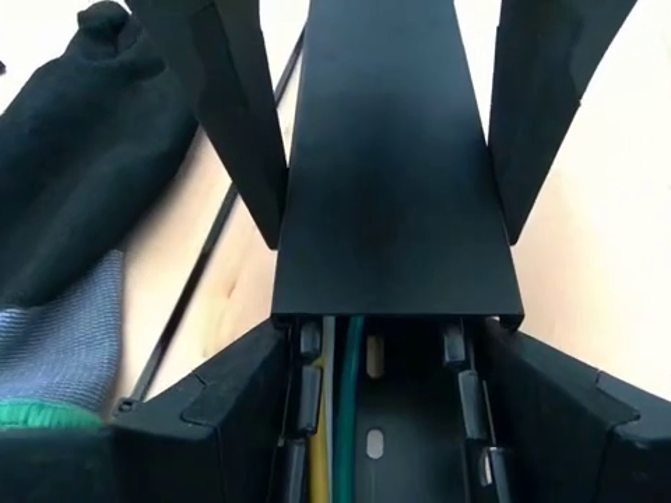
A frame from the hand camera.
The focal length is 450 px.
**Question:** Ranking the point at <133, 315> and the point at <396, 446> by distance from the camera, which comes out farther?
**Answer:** The point at <133, 315> is deeper.

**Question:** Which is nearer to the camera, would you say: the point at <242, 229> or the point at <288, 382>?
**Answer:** Going with the point at <288, 382>.

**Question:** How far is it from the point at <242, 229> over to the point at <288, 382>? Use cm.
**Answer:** I'd say 8 cm.

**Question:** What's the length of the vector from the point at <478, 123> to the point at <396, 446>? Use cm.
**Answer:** Best guess: 9 cm.

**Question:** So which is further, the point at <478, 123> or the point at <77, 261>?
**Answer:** The farther one is the point at <77, 261>.

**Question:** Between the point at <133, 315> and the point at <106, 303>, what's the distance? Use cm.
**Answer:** About 1 cm apart.

